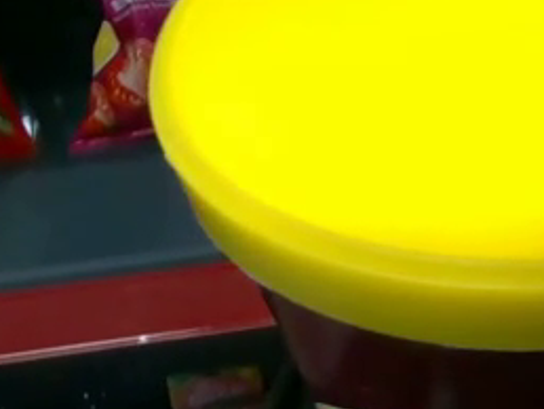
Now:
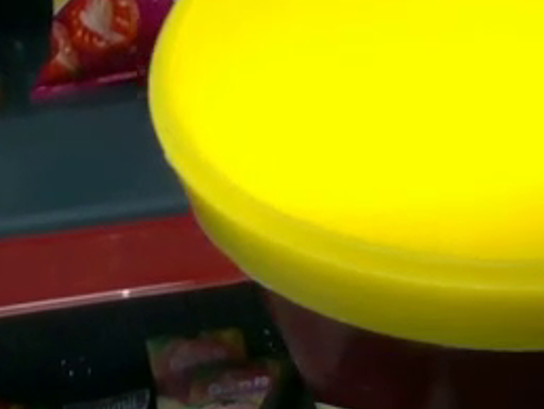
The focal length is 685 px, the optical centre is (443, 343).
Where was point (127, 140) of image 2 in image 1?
[159, 191]
